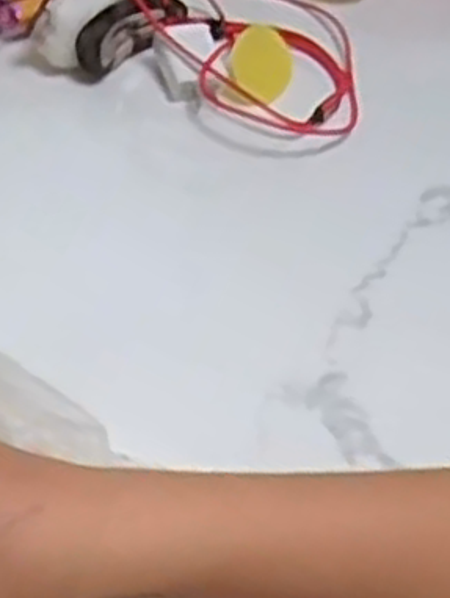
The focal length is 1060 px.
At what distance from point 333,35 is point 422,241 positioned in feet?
0.78

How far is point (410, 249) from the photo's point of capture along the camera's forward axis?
0.61 m

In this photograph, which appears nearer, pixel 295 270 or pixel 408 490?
pixel 408 490

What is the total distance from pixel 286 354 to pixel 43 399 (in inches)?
12.17

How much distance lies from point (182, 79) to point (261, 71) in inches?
2.98

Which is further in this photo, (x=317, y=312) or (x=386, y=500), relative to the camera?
(x=317, y=312)

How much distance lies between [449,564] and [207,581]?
88mm

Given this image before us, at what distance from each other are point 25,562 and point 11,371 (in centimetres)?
11.8

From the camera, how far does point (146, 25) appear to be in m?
0.71

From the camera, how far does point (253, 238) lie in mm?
707

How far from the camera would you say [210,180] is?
691 millimetres

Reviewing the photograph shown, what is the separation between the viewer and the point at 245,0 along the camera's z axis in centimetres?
79.3

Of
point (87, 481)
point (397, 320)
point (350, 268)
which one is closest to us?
point (87, 481)

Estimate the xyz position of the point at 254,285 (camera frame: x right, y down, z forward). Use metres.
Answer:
(0.020, -0.009, 0.725)

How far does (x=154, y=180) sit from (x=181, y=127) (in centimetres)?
4.2

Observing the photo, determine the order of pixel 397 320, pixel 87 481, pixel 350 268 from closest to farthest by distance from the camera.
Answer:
pixel 87 481 → pixel 397 320 → pixel 350 268

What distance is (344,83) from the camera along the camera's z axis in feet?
2.36

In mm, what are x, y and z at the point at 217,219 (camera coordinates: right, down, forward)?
(-5, -53, 706)

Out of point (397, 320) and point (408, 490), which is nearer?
point (408, 490)

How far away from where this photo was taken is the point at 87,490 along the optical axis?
1.240 ft

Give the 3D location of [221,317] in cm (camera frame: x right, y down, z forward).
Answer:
(-0.2, 1.2, 73.9)

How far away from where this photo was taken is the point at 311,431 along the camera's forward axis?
52.5cm

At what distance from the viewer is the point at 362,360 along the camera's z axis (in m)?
0.55
